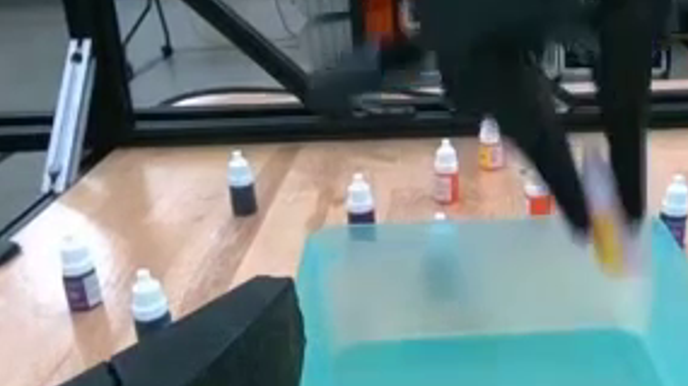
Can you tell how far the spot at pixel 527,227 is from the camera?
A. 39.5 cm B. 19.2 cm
A. 39.5 cm
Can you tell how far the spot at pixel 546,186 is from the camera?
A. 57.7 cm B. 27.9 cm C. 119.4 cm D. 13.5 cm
B. 27.9 cm
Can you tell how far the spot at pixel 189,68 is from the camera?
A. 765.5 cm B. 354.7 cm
B. 354.7 cm
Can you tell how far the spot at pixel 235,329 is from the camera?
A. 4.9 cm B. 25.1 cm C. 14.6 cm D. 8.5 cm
D. 8.5 cm
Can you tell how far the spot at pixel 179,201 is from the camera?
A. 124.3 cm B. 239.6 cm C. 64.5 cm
C. 64.5 cm
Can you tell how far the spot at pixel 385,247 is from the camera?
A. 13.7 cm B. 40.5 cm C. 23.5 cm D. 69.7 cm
B. 40.5 cm
